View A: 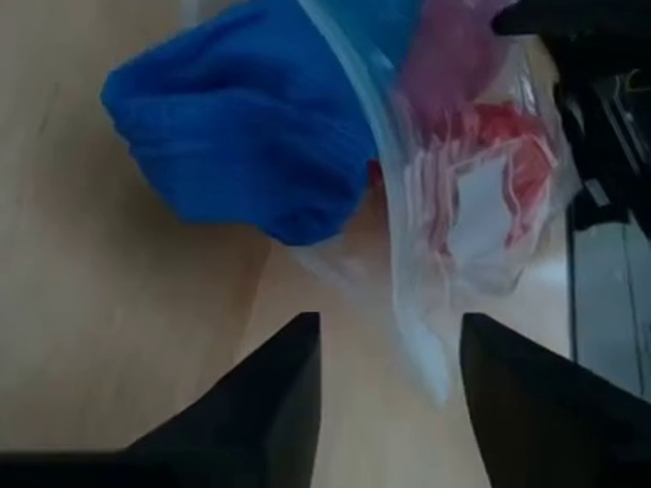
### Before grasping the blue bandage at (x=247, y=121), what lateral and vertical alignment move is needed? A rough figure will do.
0.03 m left, then 0.04 m up

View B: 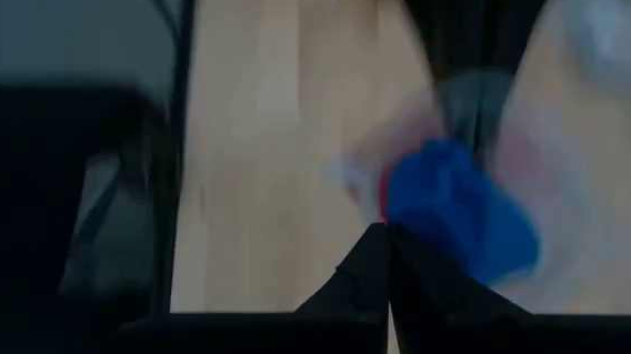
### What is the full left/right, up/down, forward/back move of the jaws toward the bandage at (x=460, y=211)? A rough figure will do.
0.02 m right, then 0.01 m up, then 0.00 m forward

